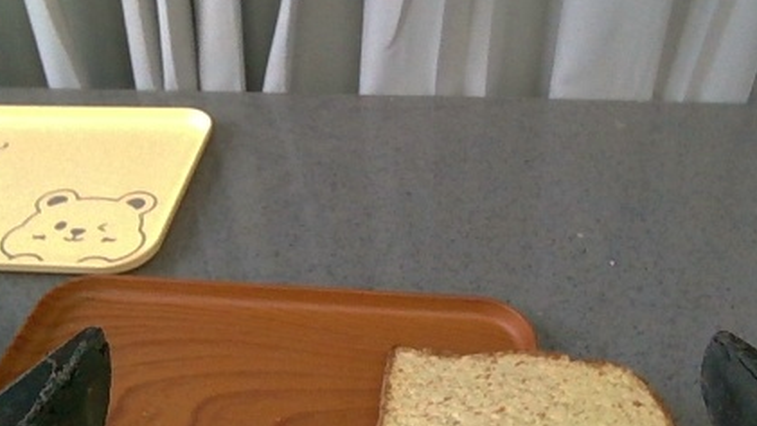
> Suppose a sheet of paper hides the photo's right half. Would most of the wooden tray @ (245,387) be hidden?
No.
> Gust hitting the wooden tray @ (245,387) on its centre-facing side: would it move right or left in the photo?
Left.
